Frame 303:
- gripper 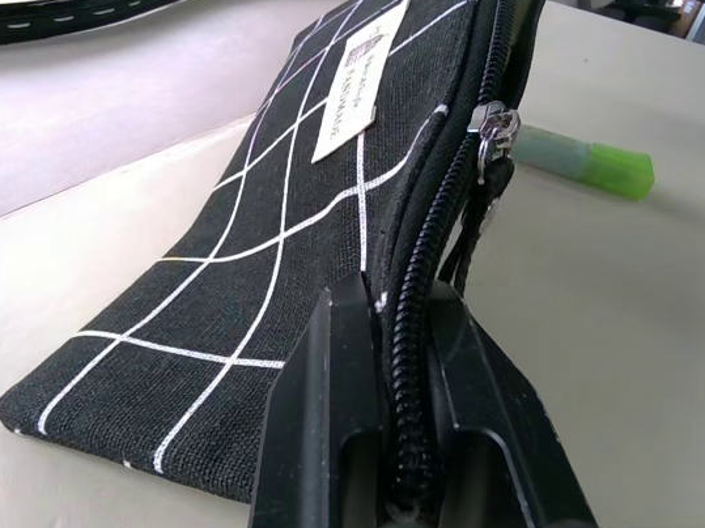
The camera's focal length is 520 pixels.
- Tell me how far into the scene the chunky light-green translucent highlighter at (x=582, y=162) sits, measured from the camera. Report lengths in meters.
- Roughly 0.256 metres
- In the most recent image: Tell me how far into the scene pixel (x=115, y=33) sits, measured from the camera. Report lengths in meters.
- Roughly 0.287 metres
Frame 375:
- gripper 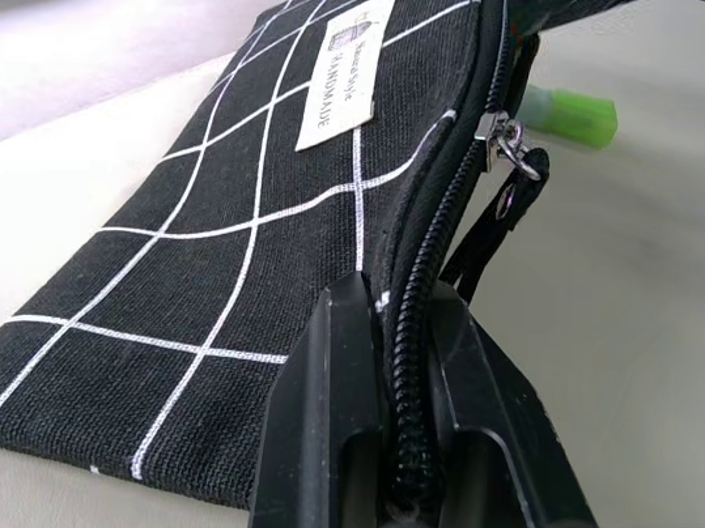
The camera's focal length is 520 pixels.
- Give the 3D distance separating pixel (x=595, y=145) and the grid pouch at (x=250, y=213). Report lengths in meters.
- Roughly 0.190 metres
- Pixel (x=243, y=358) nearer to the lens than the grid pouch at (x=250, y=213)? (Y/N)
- Y
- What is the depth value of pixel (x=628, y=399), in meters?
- Roughly 0.148 metres
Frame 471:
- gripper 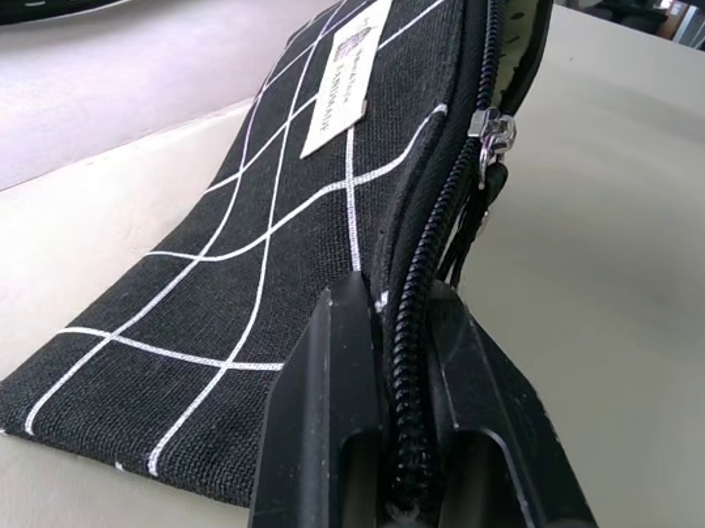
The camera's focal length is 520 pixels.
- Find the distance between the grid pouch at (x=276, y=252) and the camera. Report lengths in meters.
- Roughly 0.132 metres
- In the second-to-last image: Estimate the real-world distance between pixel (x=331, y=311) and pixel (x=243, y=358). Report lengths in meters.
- Roughly 0.048 metres
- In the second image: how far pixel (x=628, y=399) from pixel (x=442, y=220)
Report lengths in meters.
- Roughly 0.104 metres
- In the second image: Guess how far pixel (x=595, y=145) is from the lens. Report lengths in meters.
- Roughly 0.253 metres
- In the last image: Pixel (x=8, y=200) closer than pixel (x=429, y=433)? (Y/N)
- N
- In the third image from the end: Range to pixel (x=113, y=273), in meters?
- Roughly 0.156 metres
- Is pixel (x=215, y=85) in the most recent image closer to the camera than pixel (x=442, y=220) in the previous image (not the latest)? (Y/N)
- N
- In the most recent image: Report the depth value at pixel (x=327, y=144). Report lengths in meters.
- Roughly 0.140 metres
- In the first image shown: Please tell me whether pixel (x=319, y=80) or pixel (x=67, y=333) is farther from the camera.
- Pixel (x=319, y=80)
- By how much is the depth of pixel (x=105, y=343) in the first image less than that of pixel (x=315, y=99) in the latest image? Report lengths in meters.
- 0.028 metres
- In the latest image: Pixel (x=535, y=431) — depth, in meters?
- Roughly 0.061 metres
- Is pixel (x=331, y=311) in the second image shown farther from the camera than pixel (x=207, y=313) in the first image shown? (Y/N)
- N
